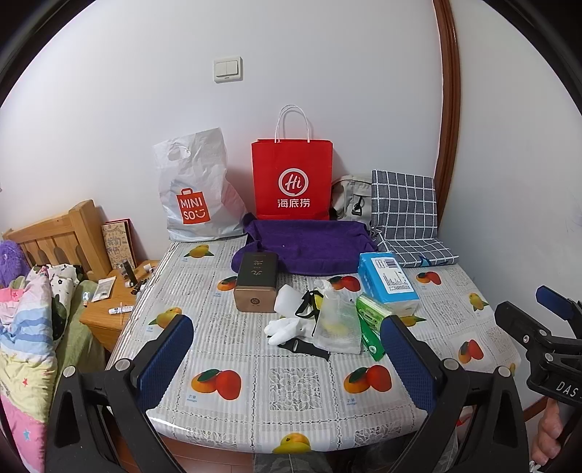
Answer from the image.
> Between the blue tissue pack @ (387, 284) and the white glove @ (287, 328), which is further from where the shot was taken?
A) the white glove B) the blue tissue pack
B) the blue tissue pack
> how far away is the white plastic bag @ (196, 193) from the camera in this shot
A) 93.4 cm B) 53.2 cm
B) 53.2 cm
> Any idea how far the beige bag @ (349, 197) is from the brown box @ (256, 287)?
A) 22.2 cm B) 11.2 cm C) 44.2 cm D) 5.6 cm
C) 44.2 cm
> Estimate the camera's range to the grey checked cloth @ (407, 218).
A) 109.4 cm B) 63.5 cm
B) 63.5 cm
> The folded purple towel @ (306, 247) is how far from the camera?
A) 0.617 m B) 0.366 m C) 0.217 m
A) 0.617 m
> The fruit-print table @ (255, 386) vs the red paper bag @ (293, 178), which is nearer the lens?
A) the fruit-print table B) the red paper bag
A) the fruit-print table
